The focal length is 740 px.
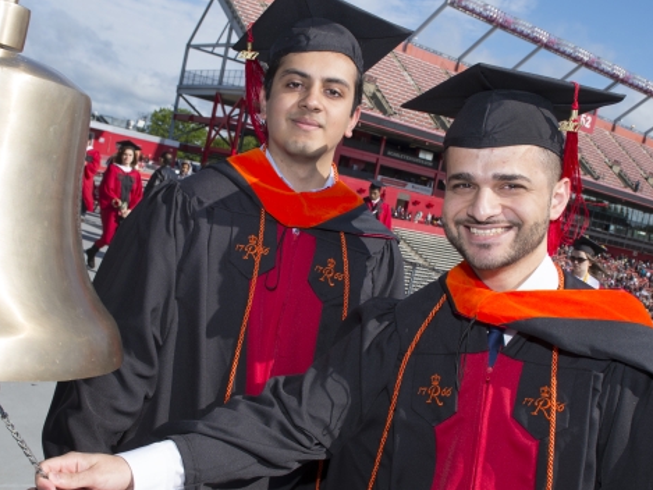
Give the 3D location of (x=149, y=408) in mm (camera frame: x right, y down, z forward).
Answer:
(-428, 396, 1774)

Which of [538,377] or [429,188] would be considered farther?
[429,188]

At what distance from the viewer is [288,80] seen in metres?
2.09

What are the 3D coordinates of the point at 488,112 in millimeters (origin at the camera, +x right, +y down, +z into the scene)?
(360, -296, 1681)

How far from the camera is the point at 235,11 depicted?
94.4 ft

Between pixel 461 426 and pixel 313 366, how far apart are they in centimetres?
35

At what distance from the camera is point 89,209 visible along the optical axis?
387 inches

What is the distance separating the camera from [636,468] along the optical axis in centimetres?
139

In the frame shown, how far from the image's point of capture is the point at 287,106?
206 cm

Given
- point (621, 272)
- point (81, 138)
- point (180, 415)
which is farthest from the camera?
point (621, 272)

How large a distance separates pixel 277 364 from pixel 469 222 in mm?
626

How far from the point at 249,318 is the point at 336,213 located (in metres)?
0.39

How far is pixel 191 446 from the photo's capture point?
1.41 metres

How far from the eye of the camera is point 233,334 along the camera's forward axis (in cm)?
184

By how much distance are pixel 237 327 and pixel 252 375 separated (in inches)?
4.9

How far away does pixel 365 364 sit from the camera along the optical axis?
5.40 ft

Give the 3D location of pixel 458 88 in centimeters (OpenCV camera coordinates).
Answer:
(33, -39, 188)

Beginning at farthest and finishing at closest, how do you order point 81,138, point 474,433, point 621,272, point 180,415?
1. point 621,272
2. point 180,415
3. point 474,433
4. point 81,138

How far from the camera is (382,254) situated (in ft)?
6.95

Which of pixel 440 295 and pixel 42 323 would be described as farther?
pixel 440 295

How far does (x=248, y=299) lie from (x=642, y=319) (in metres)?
0.90

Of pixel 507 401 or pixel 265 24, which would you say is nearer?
pixel 507 401

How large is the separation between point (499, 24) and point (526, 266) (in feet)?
119
